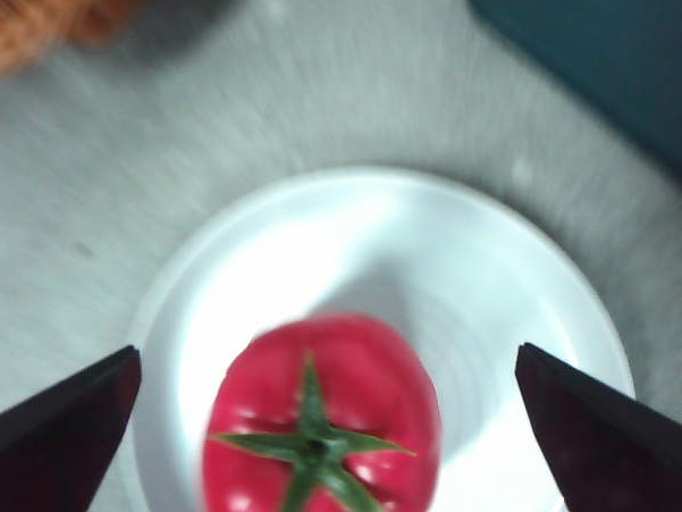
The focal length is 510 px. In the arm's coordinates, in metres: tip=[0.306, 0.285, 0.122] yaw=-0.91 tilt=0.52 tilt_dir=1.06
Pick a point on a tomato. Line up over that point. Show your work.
Tomato: pixel (322, 416)
Going straight down, the gripper lands at: (350, 349)
Offset right in the image: about -0.006 m
Offset up in the image: about -0.018 m
Image right, in the arm's axes = (cos(yaw), sin(yaw)) = (cos(-0.91), sin(-0.91)) = (0.614, -0.790)
Image up, in the arm's axes = (-sin(yaw), cos(yaw)) = (0.790, 0.614)
Move = offset right * image right + offset up * image up = -0.006 * (0.614, -0.790) + (-0.018) * (0.790, 0.614) = (-0.018, -0.006) m
New position = tip + move = (0.306, 0.285) + (-0.018, -0.006) = (0.288, 0.279) m
Distance to move = sqrt((-0.018)^2 + (-0.006)^2) = 0.019 m
Lined up to begin with (within 0.02 m)? 0.019 < 0.02, so yes
